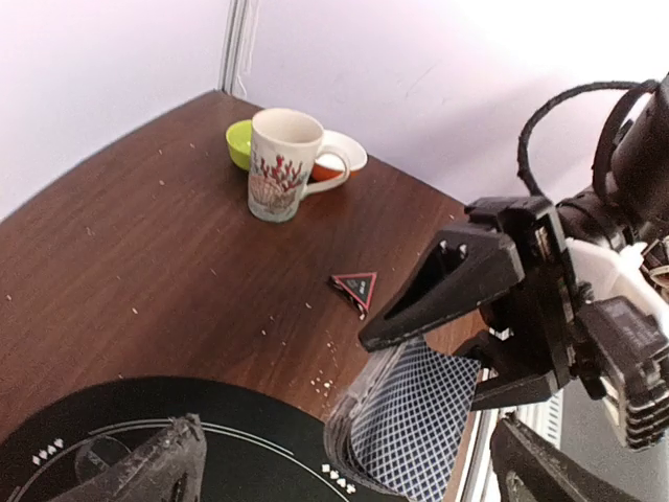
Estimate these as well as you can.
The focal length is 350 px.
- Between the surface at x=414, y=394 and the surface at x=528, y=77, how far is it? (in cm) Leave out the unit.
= 62.5
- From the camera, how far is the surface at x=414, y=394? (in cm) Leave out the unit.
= 14.2
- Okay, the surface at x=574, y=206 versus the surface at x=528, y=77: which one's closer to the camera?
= surface at x=574, y=206
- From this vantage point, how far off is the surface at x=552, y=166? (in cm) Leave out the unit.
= 59.9
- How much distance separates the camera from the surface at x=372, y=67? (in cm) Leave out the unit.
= 63.2
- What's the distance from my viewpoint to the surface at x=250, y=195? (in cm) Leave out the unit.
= 47.4
